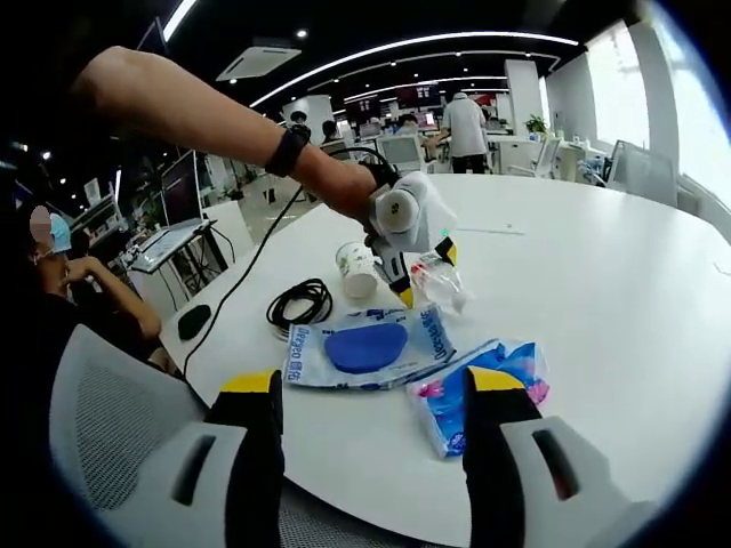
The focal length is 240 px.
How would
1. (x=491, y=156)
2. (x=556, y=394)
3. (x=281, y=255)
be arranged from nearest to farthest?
1. (x=556, y=394)
2. (x=281, y=255)
3. (x=491, y=156)

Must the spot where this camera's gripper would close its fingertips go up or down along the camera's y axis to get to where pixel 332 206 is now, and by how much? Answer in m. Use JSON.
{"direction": "up", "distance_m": 0.126}

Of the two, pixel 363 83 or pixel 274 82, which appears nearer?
pixel 274 82

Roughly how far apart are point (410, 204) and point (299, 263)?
0.41 meters

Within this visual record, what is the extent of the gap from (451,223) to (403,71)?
6.00 meters

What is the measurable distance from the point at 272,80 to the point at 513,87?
4925 mm

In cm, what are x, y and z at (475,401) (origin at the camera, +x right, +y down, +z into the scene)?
(4.2, 5.2, 7.9)

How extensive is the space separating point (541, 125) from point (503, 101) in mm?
2459

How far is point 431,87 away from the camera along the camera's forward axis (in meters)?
2.39

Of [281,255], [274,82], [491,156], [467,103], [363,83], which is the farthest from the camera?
[363,83]

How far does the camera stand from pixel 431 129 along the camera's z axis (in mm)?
2657

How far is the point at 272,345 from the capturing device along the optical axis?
0.34m

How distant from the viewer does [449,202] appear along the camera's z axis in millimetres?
696

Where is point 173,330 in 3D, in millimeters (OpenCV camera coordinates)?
(-456, 141, 412)

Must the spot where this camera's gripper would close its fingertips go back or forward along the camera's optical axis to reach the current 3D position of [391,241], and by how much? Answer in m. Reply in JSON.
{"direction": "forward", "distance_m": 0.097}

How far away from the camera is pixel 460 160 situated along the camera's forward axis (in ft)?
7.65

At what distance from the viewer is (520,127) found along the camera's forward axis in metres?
3.60

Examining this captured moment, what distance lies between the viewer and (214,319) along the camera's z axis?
420mm

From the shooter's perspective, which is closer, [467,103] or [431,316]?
[431,316]

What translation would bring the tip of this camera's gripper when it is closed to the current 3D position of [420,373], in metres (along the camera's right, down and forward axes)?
(0.046, 0.060, 0.119)

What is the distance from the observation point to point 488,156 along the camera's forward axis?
7.508ft

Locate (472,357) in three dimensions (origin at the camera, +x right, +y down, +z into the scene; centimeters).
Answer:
(11.7, 10.0, 24.5)

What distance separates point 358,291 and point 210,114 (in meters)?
0.33

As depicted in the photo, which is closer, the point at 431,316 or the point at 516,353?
the point at 516,353

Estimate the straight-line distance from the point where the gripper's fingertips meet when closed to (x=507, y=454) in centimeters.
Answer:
8.8

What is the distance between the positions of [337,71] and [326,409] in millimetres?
5737

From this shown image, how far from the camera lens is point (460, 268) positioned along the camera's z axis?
405 mm
